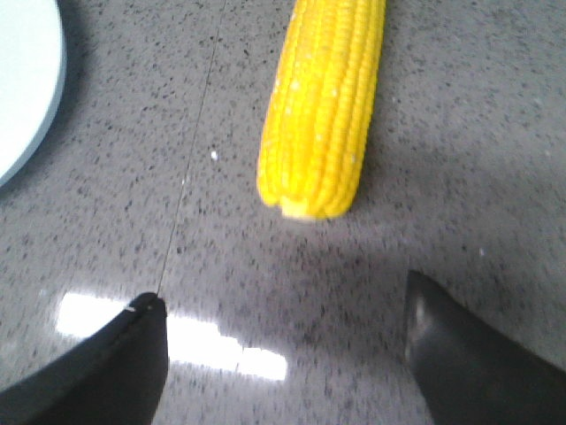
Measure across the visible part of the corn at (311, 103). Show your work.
True span ≈ 4.9 cm
Opposite edges: (272, 96), (371, 115)
Span in pixels = √((371 - 272)² + (115 - 96)²) = 101 px
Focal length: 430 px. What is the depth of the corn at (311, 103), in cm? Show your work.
Distance from the camera = focal length × true span / span in pixels = 430 × 4.9 / 101 = 20.9 cm
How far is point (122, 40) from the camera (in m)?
0.259
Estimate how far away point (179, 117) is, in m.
0.249
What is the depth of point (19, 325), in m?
0.235
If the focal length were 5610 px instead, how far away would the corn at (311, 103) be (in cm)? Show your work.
Distance from the camera = focal length × true span / span in pixels = 5610 × 4.9 / 101 = 272.2 cm
